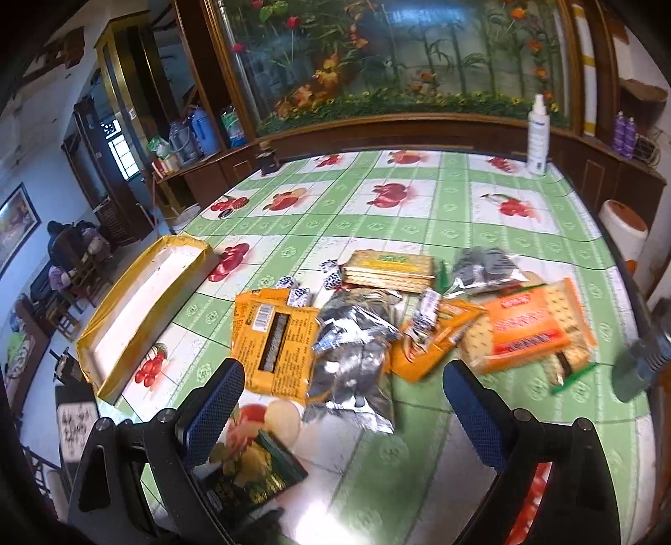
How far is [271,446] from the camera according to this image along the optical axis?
16.8 centimetres

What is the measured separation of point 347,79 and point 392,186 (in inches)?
40.14

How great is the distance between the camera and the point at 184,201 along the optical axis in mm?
1871

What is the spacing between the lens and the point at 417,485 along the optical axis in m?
0.135

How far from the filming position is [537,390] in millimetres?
154

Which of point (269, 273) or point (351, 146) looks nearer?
point (269, 273)

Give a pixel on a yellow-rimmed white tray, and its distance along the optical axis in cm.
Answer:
(139, 310), 34.7 cm

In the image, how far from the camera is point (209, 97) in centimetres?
113.3

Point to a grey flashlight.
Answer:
(642, 365)

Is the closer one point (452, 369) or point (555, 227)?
point (452, 369)

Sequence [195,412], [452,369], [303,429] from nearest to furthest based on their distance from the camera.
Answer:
1. [195,412]
2. [452,369]
3. [303,429]

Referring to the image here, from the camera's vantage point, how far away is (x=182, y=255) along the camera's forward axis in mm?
425

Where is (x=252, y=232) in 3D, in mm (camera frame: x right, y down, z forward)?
(-155, -98, 422)

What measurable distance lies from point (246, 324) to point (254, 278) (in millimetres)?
120

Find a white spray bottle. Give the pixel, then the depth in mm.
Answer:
(538, 134), 321 mm

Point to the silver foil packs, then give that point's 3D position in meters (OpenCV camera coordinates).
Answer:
(352,356), at (0.008, 0.051, 0.191)

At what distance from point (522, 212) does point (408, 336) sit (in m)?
0.285

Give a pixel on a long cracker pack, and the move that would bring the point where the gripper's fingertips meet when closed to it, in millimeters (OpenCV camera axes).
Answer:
(390,271), offset (46, -54, 120)

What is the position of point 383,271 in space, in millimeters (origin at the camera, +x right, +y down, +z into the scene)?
(40, -16, 250)

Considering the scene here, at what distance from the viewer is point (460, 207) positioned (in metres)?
0.342

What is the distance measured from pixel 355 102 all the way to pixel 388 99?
17.3cm

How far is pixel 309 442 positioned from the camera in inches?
6.83
